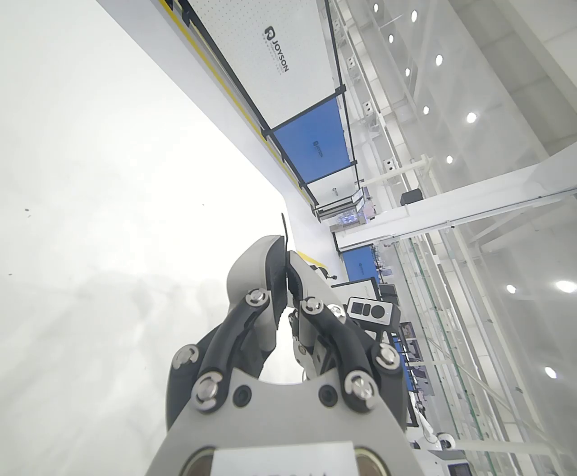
Input: Who's farther from the camera here, the spot at 441,225 or the spot at 454,379?
Output: The spot at 454,379.
Input: Which is nearer to the camera, would you say: the spot at 215,102 or the spot at 81,126?
Output: The spot at 81,126.
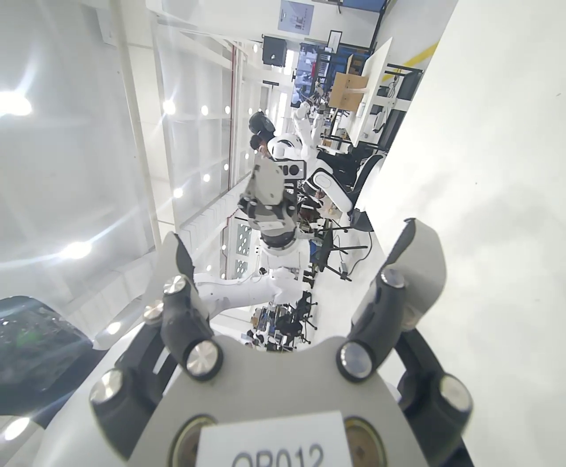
Input: Who's farther from the camera here, the spot at 330,318 or the spot at 488,192?
Output: The spot at 330,318.
Input: Which is nearer to the camera, would you say: the spot at 273,238 or the spot at 119,229?
Output: The spot at 273,238.
